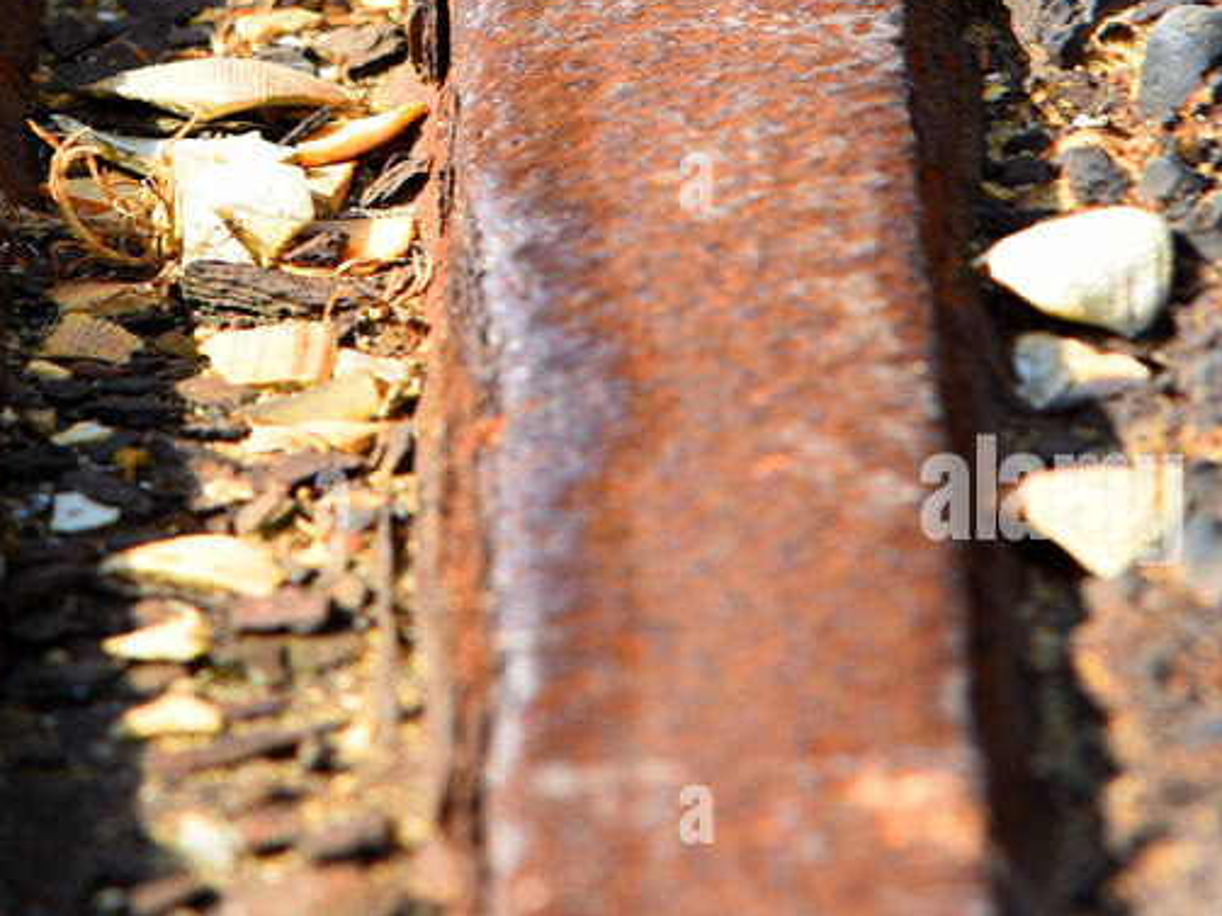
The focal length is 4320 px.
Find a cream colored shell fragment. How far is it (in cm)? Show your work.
Pixel: (224, 86)
Edges: (88, 86), (353, 88)
Span in pixels = sqrt((353 - 88)^2 + (88 - 86)^2) = 265 px
Physical span ≈ 3.9 cm
Depth = focal length * physical span / span in pixels = 4320 * 3.9 / 265 = 63.6 cm
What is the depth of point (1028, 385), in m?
0.58
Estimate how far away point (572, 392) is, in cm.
56.0
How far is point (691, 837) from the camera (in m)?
0.52
